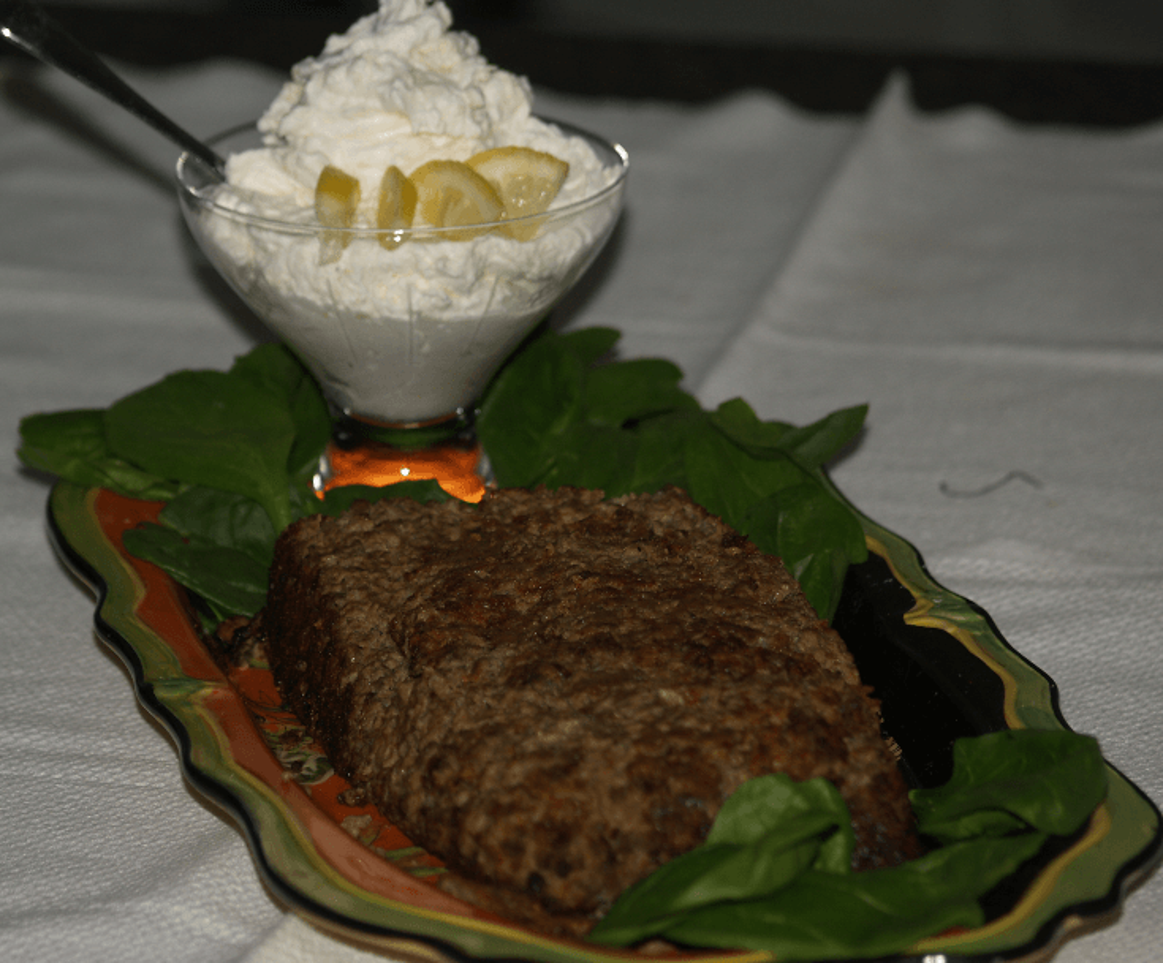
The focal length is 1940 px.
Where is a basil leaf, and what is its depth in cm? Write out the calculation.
Location: (863, 906)
Edge pixels: (663, 935), (1040, 846)
Size in the image = sqrt((1040 - 663)^2 + (935 - 846)^2) = 387 px
Real size ≈ 7.2 cm
Depth = focal length * real size / size in the image = 1940 * 7.2 / 387 = 36.1 cm
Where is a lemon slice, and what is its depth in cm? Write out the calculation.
Location: (521, 182)
Edge pixels: (491, 151), (548, 207)
Size in the image = sqrt((548 - 491)^2 + (207 - 151)^2) = 80 px
Real size ≈ 2.0 cm
Depth = focal length * real size / size in the image = 1940 * 2.0 / 80 = 48.5 cm
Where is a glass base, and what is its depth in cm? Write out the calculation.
Location: (405, 456)
Edge pixels: (325, 454), (483, 459)
Size in the image = sqrt((483 - 325)^2 + (459 - 454)^2) = 158 px
Real size ≈ 4.3 cm
Depth = focal length * real size / size in the image = 1940 * 4.3 / 158 = 52.8 cm
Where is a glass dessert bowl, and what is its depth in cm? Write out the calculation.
Location: (399, 287)
Edge pixels: (215, 268), (567, 290)
Size in the image = sqrt((567 - 215)^2 + (290 - 268)^2) = 353 px
Real size ≈ 8.8 cm
Depth = focal length * real size / size in the image = 1940 * 8.8 / 353 = 48.4 cm
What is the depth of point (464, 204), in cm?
46.8
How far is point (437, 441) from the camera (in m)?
0.525
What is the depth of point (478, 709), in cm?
39.6
